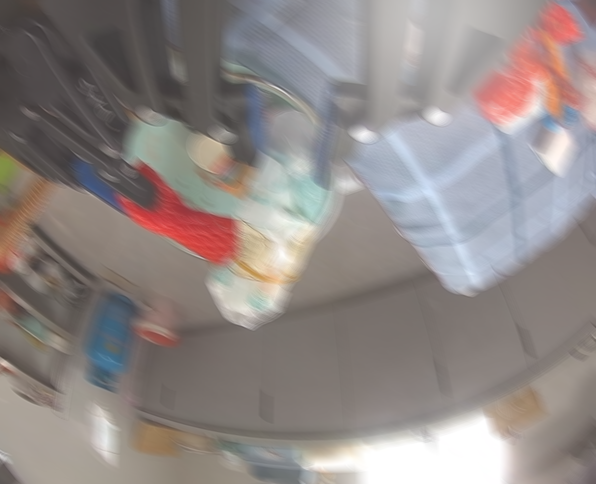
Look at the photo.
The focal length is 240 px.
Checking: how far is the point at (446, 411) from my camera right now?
Approximately 0.658 meters
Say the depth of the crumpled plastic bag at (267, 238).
Approximately 0.118 meters
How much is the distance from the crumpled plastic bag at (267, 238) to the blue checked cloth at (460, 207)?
Approximately 0.228 meters
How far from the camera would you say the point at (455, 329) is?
Approximately 0.864 meters
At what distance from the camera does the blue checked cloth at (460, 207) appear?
Approximately 0.227 meters
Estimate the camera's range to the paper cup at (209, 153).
Approximately 0.330 meters
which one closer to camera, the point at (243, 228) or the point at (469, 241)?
The point at (243, 228)
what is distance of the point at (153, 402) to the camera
Approximately 1.241 meters
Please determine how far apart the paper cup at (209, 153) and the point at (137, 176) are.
Approximately 0.231 meters
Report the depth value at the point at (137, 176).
Approximately 0.121 meters
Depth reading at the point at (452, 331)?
Approximately 0.863 meters
